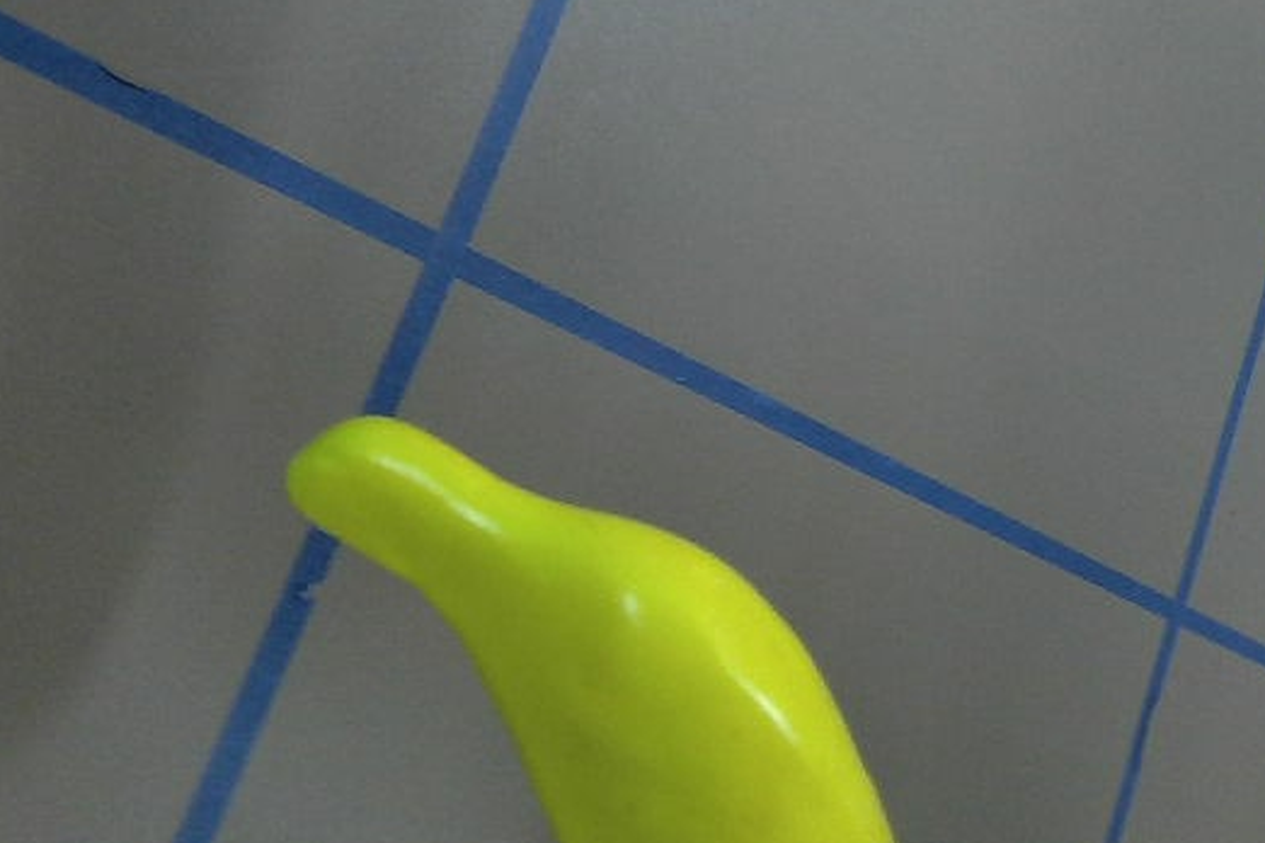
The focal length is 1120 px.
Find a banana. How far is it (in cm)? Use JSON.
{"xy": [672, 720], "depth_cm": 16.4}
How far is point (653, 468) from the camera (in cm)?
37.7
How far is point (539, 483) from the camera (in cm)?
35.5
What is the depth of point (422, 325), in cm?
33.3
